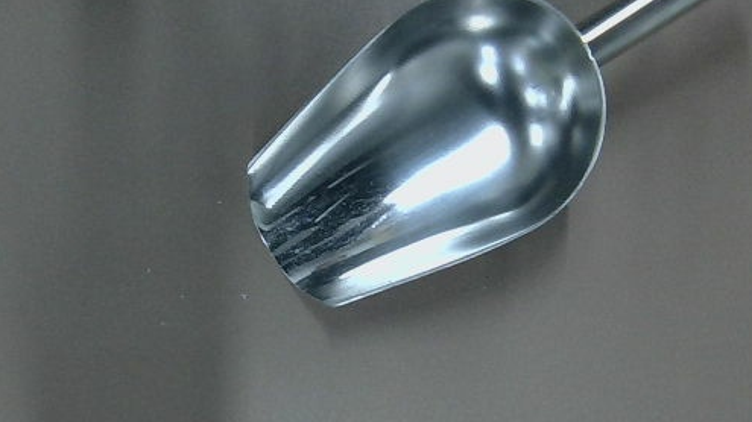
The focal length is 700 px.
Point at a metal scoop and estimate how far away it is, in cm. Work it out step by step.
Position in the image: (451, 138)
Endpoints: (425, 2), (590, 167)
Span in pixels = √((590 − 425)² + (167 − 2)²) = 233 px
True span ≈ 8.8 cm
Depth = focal length × true span / span in pixels = 700 × 8.8 / 233 = 26.4 cm
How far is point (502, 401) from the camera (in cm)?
30.8
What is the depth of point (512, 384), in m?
0.308
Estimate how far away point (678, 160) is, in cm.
30.1
